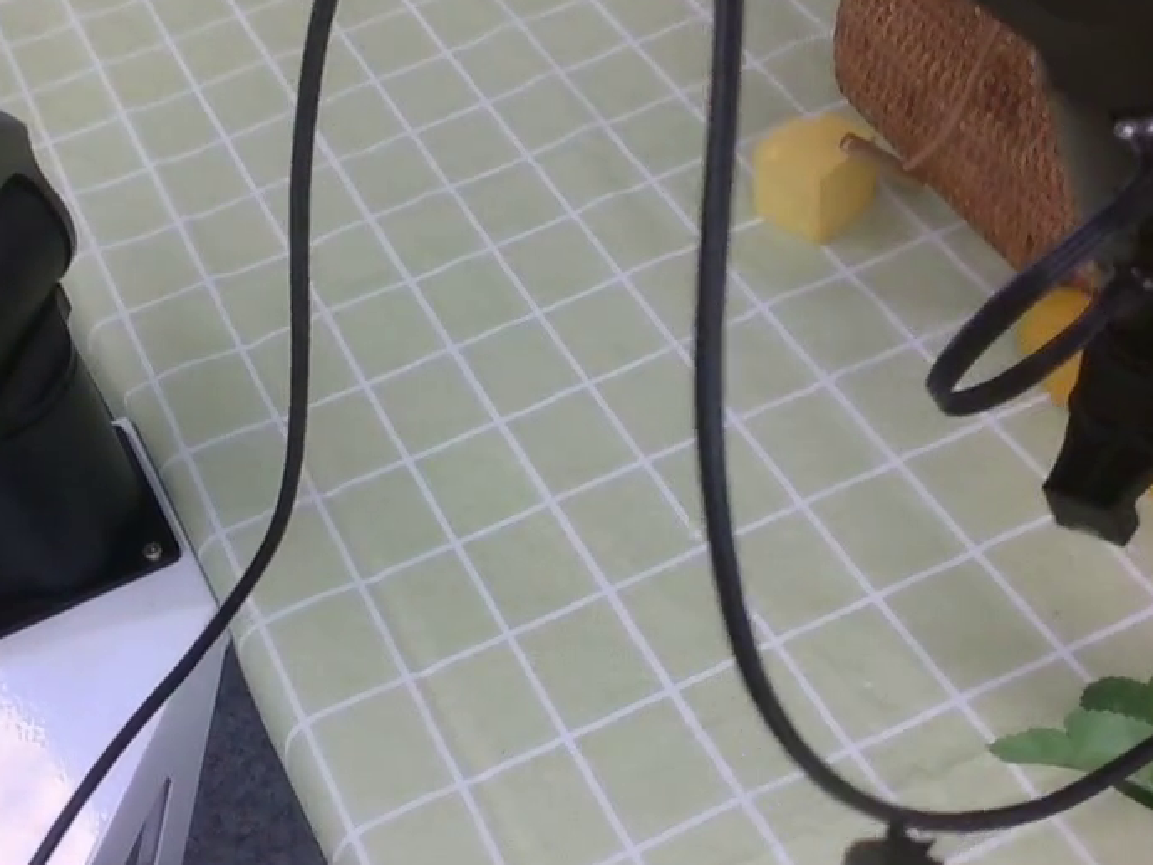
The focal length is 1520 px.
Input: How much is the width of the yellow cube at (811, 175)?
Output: ~4.9 cm
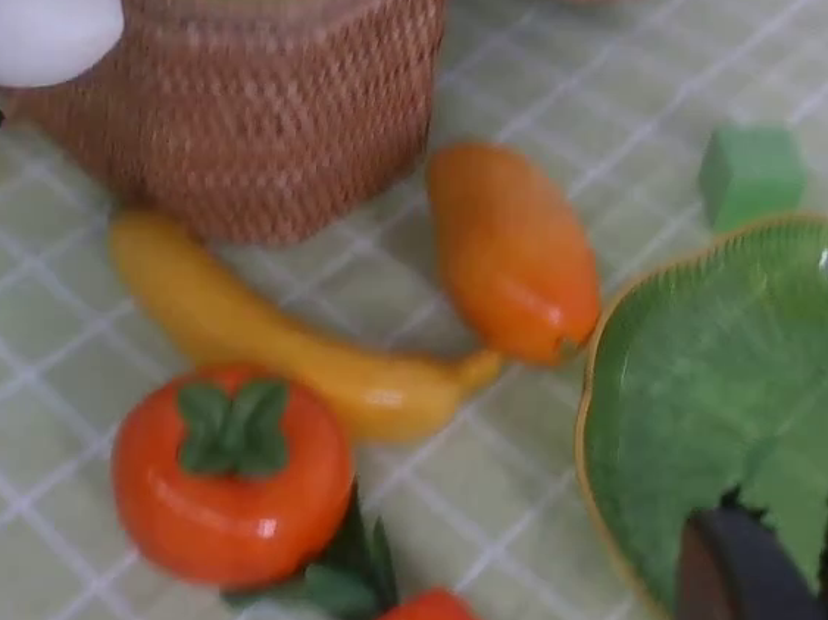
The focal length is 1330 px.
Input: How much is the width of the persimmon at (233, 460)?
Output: ~8.6 cm
